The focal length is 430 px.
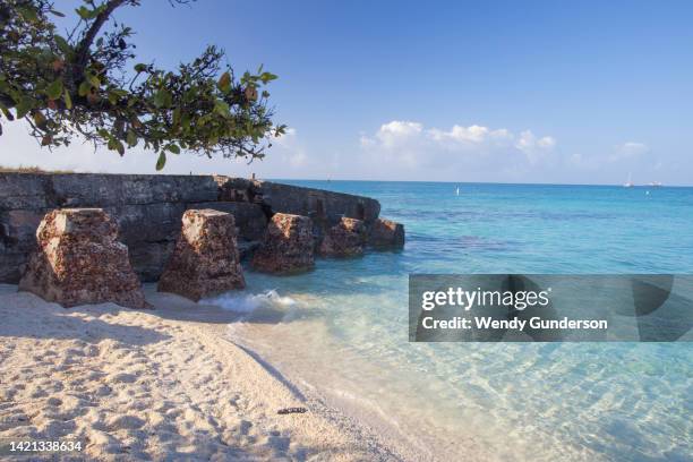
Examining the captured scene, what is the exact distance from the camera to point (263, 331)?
6.87m

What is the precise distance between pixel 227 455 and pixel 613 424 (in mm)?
3973

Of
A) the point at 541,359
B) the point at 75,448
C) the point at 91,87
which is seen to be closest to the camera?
the point at 91,87

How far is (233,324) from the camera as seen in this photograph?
6965 mm

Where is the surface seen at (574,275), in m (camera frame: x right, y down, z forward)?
(6.42, 1.26, 12.13)

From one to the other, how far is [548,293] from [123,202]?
32.8 feet

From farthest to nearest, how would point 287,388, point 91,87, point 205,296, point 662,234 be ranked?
1. point 662,234
2. point 205,296
3. point 287,388
4. point 91,87

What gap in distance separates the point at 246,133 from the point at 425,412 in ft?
12.0

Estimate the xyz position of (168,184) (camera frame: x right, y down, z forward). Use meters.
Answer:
(-4.28, -1.13, 10.35)

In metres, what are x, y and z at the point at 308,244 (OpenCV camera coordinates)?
(-1.00, 0.34, 11.41)

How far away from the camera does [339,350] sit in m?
6.26

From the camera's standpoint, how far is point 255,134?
7.44ft

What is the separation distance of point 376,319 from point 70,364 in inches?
186

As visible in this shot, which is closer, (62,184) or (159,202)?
(62,184)

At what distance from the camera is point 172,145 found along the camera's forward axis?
208 cm

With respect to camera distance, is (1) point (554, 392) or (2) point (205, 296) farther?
(2) point (205, 296)

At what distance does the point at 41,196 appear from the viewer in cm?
812

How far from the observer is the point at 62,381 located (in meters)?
4.07

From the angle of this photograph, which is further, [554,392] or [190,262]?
[190,262]

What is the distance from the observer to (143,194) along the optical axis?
9.82 metres

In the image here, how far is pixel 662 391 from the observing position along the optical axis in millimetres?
5398

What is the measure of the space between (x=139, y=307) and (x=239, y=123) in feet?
18.7

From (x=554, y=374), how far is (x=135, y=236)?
862cm
